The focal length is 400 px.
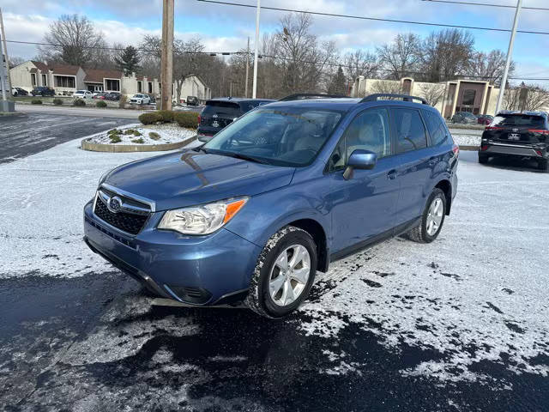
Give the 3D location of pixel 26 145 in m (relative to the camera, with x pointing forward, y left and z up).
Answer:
(12.21, 7.51, 1.83)

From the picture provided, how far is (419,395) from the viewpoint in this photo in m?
2.51

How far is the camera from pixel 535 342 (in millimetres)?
3145

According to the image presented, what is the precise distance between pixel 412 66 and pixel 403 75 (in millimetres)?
3915

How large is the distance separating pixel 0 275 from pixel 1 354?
1405 mm

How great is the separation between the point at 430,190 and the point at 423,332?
220cm

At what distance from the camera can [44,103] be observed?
42875 millimetres

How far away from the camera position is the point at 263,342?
2992 mm

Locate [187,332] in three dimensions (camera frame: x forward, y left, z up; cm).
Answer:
(306, 66, -96)

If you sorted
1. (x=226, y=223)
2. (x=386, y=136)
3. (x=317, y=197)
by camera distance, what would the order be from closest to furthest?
(x=226, y=223) < (x=317, y=197) < (x=386, y=136)

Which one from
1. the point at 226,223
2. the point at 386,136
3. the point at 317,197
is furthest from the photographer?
the point at 386,136

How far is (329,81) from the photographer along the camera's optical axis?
5841cm

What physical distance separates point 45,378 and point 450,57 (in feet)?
284

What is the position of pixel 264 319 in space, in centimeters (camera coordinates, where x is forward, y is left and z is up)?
(331, 8, -93)

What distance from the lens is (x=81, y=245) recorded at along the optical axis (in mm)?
4613

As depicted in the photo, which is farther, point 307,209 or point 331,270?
point 331,270

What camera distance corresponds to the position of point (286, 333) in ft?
10.2

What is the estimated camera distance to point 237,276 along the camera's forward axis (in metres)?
2.83

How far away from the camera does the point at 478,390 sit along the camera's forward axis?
2.59 metres

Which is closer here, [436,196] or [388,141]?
[388,141]

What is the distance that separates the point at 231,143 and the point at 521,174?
1013 centimetres

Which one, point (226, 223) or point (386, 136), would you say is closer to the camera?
point (226, 223)

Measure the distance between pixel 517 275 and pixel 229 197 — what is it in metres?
3.45
